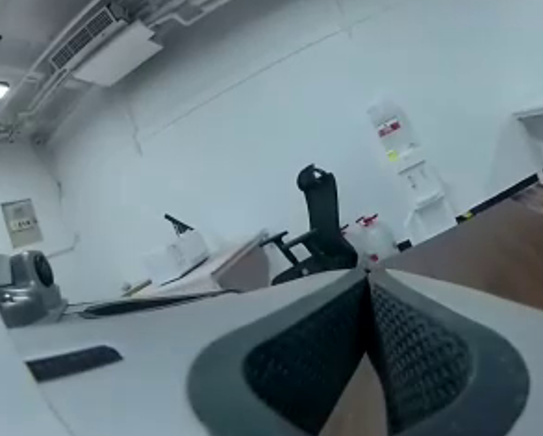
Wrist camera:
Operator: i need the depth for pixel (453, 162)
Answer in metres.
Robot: ~1.97 meters
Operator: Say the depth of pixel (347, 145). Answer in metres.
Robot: ~2.26 meters
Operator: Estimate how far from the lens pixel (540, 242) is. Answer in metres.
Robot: ~0.35 meters
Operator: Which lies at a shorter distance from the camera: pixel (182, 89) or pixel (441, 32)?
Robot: pixel (441, 32)
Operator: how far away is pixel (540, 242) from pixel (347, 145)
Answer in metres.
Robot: ~2.03 meters
